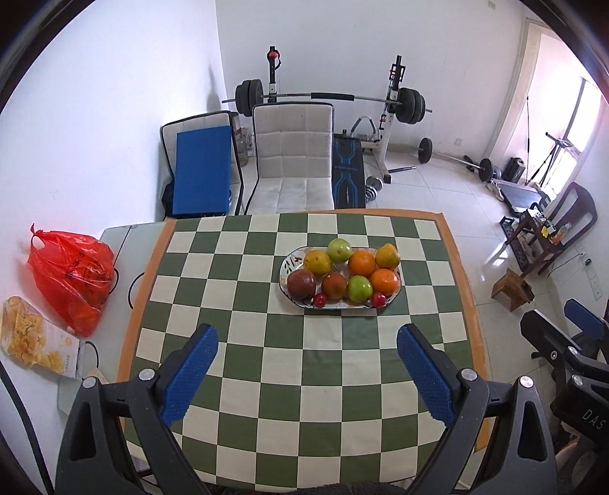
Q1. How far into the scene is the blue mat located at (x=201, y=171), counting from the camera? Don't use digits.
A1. One hundred centimetres

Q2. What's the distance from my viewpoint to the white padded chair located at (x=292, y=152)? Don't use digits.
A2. One hundred thirteen centimetres

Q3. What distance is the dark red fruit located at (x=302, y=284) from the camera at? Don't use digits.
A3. Forty-six centimetres

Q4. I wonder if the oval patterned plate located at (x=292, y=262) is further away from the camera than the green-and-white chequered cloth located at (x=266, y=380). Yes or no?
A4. Yes

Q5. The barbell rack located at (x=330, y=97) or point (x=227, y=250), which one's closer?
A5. Point (x=227, y=250)

